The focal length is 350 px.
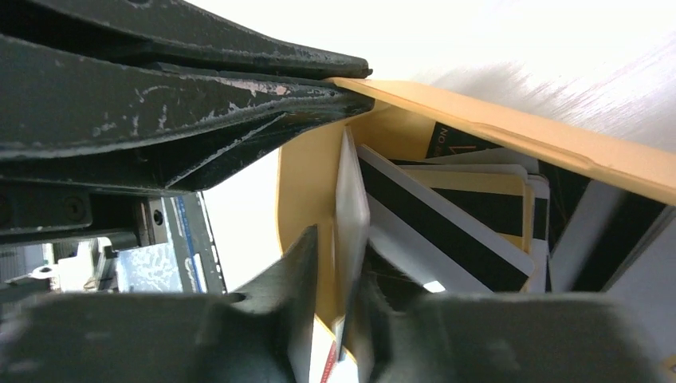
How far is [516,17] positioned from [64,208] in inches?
5.86

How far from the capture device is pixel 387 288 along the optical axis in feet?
0.265

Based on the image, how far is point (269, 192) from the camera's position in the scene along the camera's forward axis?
0.256 metres

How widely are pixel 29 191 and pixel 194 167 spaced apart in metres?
0.048

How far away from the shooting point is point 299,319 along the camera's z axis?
0.223ft

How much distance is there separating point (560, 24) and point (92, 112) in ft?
0.440

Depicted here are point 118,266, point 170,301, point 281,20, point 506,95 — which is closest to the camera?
point 170,301

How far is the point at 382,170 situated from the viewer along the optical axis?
0.454 ft

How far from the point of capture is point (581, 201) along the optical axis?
10.4 centimetres

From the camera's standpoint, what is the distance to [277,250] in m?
0.253

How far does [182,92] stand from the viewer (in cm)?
8.4

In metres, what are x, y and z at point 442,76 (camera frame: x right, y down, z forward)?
(0.045, -0.048, 0.144)

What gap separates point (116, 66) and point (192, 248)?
1.136ft

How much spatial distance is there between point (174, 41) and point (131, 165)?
4.0 centimetres

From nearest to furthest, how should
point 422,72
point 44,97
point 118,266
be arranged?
point 44,97, point 422,72, point 118,266

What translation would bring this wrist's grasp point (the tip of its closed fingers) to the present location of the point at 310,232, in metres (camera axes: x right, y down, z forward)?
(-0.008, -0.002, -0.018)

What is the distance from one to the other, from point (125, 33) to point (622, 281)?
0.467 ft

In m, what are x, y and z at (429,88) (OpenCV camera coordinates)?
(0.036, -0.041, 0.134)

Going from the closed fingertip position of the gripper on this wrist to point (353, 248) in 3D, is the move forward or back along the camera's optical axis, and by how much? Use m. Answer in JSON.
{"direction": "back", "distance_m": 0.045}

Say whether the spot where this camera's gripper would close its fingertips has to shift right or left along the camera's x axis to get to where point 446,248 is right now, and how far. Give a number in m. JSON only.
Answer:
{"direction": "right", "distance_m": 0.041}

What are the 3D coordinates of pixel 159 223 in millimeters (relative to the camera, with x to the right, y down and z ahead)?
(-67, 12, 131)

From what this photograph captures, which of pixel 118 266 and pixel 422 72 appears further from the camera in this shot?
pixel 118 266

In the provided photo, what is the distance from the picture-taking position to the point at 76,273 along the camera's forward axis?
91.2cm

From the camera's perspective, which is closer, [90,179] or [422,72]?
[90,179]

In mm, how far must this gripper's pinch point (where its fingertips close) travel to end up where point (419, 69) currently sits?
81

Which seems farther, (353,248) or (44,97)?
(353,248)

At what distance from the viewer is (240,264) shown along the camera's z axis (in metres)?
0.301
